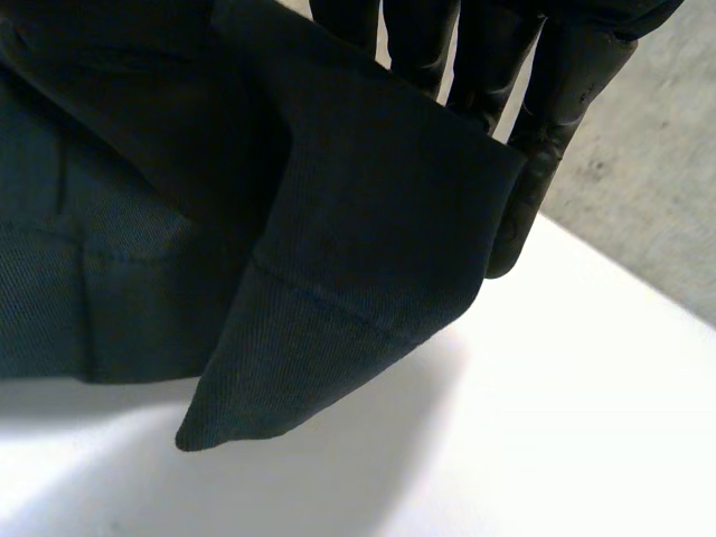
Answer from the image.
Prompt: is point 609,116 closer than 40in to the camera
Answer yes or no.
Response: Yes

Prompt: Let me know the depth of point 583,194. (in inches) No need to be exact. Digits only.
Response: 19

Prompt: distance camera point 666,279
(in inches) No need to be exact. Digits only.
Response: 18

